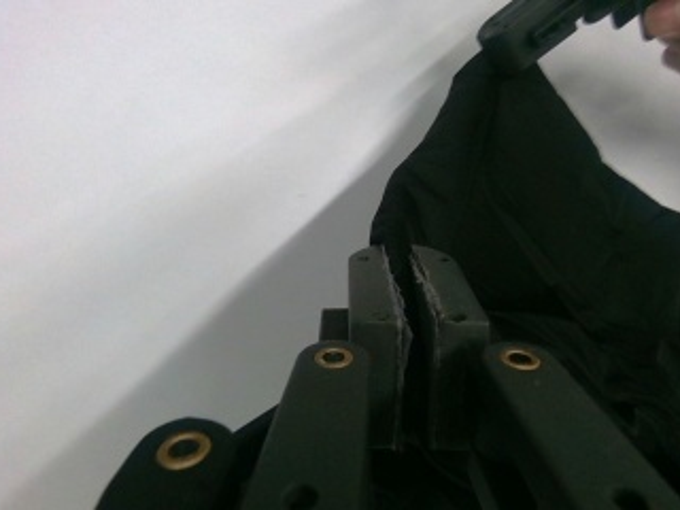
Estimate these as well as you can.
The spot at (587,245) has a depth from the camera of 20 cm.
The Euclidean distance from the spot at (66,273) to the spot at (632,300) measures 23 cm.
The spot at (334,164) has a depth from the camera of 23 cm.
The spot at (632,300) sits 20 cm from the camera.
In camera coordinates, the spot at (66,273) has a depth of 17 cm.
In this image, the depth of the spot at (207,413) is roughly 16 cm.
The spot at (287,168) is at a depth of 22 cm.
